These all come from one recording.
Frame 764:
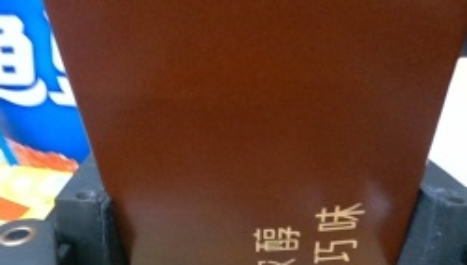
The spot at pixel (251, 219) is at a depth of 0.08 meters.
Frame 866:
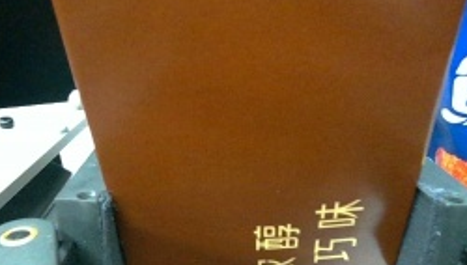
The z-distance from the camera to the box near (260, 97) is 0.05 meters.
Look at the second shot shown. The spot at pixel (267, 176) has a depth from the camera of 0.06 meters.
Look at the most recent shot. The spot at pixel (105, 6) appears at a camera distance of 0.05 meters.
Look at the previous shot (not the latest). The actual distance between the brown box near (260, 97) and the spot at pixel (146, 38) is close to 0.02 meters.
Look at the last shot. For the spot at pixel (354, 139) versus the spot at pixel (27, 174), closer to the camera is the spot at pixel (354, 139).
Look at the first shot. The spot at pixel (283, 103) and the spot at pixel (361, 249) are 0.04 meters apart.
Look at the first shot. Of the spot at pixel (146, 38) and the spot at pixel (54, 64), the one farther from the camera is the spot at pixel (54, 64).
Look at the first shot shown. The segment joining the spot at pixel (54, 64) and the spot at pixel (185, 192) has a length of 0.11 meters.
